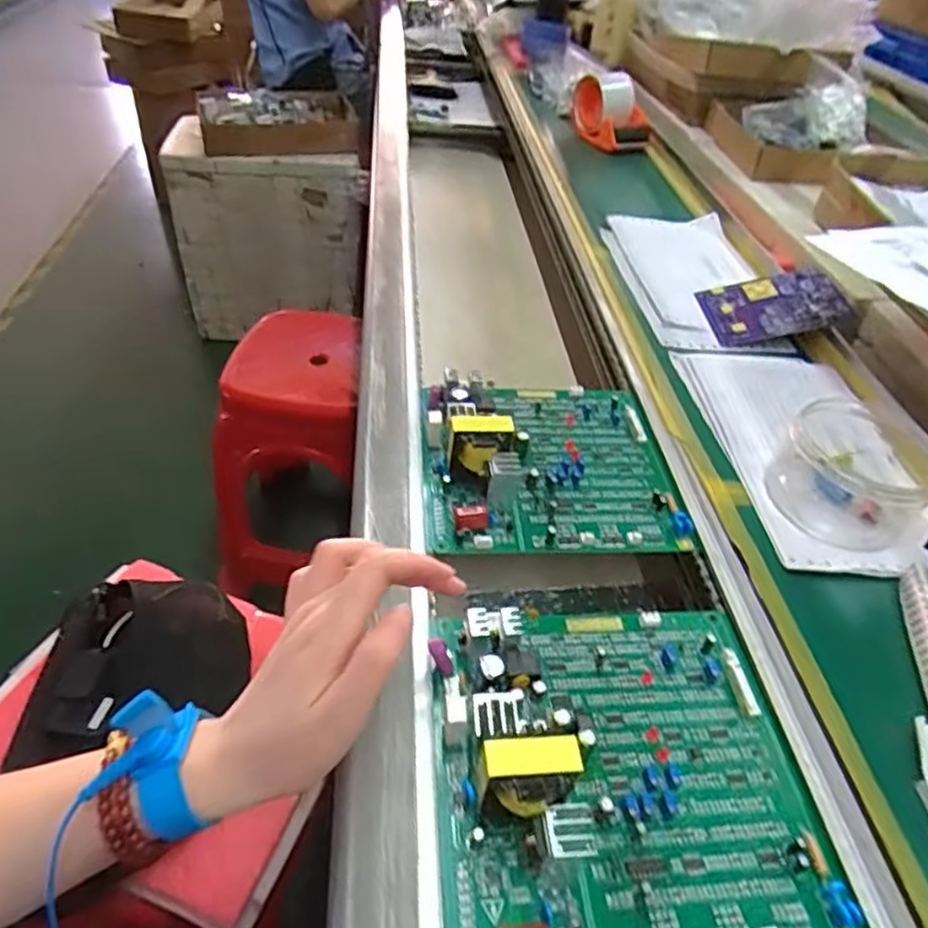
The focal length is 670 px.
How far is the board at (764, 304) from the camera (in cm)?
66.1
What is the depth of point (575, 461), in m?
0.47
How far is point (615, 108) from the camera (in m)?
0.98
